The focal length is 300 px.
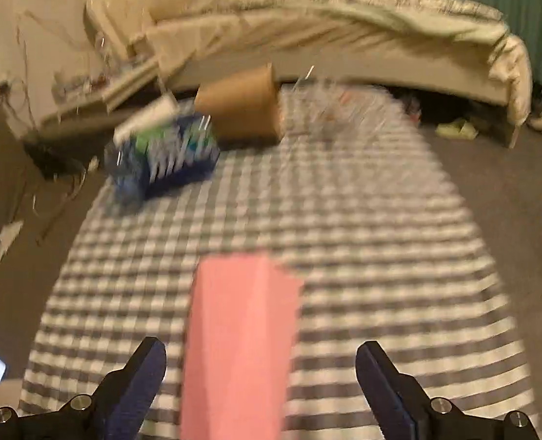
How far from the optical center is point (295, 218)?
0.259 m

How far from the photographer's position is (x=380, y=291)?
0.199 m

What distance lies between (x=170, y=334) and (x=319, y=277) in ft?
0.380

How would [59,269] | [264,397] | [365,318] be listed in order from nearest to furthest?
[264,397] < [365,318] < [59,269]

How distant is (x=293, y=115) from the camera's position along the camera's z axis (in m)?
0.402

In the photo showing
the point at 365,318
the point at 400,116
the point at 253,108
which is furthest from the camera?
the point at 400,116

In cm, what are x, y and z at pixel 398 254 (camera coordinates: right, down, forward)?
(10.0, 2.5, 22.0)

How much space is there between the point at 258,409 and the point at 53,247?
0.704 metres

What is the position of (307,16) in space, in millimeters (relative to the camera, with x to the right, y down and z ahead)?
(163, -898, 1090)

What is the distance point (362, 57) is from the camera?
1.158 meters

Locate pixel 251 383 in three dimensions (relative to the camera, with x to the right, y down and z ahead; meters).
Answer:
(-0.009, 0.073, 0.120)

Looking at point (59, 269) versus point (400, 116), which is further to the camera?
point (59, 269)

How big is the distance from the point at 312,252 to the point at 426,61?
1.320m

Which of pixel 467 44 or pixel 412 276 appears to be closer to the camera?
pixel 412 276

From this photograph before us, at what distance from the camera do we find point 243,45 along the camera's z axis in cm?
122.2

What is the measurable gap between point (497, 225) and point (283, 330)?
1.110 meters

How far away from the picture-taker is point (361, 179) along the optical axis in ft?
0.946

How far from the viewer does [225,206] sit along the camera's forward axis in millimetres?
280

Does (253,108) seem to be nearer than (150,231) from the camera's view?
No

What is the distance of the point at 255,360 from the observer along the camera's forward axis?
12.6 cm

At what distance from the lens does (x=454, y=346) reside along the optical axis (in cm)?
16.1

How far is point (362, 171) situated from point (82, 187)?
2.557ft

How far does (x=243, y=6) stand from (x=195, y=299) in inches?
58.09
